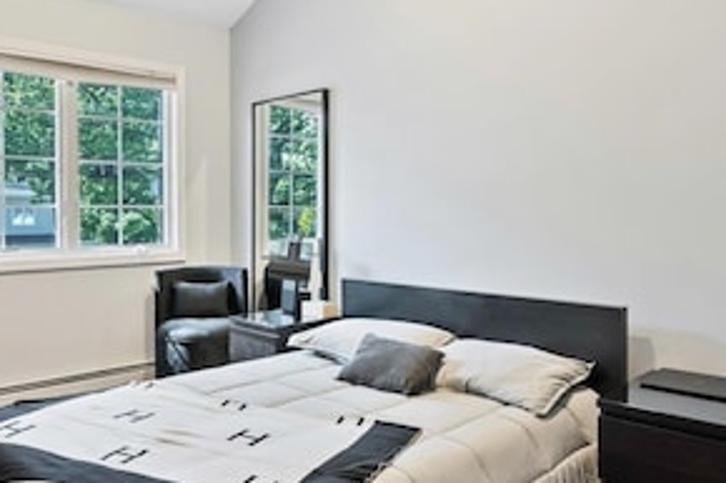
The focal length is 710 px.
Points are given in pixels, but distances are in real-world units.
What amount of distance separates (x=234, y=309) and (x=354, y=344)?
1504mm

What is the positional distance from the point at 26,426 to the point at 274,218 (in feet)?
8.01

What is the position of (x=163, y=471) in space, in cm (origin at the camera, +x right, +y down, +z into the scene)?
(-53, 60, 189)

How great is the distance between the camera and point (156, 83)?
4.51 meters

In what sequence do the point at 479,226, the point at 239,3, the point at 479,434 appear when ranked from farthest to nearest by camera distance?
the point at 239,3 → the point at 479,226 → the point at 479,434

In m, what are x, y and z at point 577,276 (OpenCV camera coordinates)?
(0.90, 0.14, 3.08)

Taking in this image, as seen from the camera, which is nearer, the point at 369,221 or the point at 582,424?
the point at 582,424

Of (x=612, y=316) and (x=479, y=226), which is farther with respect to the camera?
(x=479, y=226)

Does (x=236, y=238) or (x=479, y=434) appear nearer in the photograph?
(x=479, y=434)

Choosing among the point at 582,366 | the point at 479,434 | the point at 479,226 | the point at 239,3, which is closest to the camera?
the point at 479,434

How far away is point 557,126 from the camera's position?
3.11m

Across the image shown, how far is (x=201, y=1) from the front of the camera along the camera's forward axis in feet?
14.6

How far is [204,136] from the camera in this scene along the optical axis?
4748 millimetres

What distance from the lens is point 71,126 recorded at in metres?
4.16

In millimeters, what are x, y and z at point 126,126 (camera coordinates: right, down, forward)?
(-1531, -749, 4448)

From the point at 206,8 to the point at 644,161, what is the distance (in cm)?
299

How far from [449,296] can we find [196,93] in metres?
2.36

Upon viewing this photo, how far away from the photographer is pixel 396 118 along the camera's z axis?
3.76 m

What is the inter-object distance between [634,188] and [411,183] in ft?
3.82

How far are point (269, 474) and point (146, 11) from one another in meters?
3.45

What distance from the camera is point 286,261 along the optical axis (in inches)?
169

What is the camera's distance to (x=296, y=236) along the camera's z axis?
4.33 m

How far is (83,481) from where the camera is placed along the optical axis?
183 cm
